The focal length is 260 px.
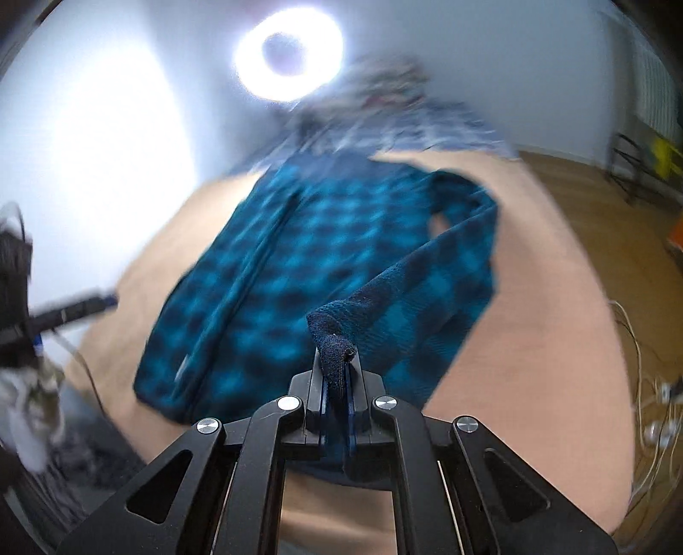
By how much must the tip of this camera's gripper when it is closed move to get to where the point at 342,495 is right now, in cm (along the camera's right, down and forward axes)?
(0.5, 14.8, 5.0)

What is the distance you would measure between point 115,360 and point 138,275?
0.764 feet

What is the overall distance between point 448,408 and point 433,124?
0.940 meters

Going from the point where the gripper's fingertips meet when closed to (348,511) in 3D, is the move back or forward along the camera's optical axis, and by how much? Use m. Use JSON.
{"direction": "forward", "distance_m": 0.038}

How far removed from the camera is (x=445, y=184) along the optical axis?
1.278ft

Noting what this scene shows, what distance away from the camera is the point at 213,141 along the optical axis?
763mm

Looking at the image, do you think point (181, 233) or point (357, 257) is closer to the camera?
point (357, 257)

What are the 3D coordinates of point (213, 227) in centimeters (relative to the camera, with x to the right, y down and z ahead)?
(-27.1, -12.9, 54.0)

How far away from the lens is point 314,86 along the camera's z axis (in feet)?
1.771

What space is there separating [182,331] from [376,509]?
0.303 meters

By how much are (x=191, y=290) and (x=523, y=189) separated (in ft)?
2.047

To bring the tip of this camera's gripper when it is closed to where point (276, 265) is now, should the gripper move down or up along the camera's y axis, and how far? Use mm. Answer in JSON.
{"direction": "up", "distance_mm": 64}

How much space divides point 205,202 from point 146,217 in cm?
18.1

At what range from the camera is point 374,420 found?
3.00 inches

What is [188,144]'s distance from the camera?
667 mm

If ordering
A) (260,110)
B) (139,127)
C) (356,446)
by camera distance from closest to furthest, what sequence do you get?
1. (356,446)
2. (139,127)
3. (260,110)

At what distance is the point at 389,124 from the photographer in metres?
0.856

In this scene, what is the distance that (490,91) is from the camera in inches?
40.99

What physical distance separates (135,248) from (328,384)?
0.722 meters

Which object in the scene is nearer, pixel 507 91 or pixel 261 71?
pixel 261 71

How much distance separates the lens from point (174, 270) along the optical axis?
0.471 m

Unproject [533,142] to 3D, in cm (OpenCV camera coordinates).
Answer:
(130.2, -93.4, 119.4)

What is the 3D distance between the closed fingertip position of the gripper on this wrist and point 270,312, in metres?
0.199

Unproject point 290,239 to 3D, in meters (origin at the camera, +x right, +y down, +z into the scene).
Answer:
(-0.070, -0.071, 0.412)

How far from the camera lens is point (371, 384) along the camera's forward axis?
9.3 centimetres

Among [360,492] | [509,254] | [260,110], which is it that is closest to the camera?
[360,492]

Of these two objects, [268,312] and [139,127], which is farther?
[139,127]
